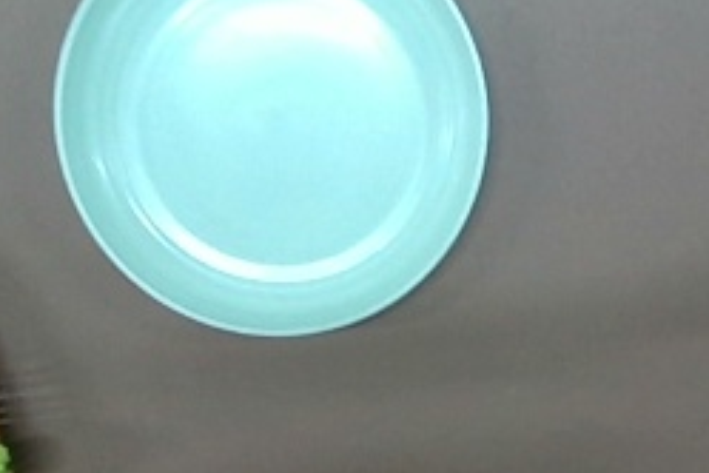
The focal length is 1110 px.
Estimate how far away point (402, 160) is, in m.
0.52
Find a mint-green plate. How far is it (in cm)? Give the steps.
Location: (269, 72)
Endpoints: (58, 116), (485, 116)
Span in the image = 485 − 58 = 427 px
True span ≈ 19.4 cm
Distance from the camera = focal length × true span ÷ span in the image = 1110 × 19.4 ÷ 427 = 50.4 cm
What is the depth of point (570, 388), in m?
0.55
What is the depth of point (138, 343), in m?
0.55
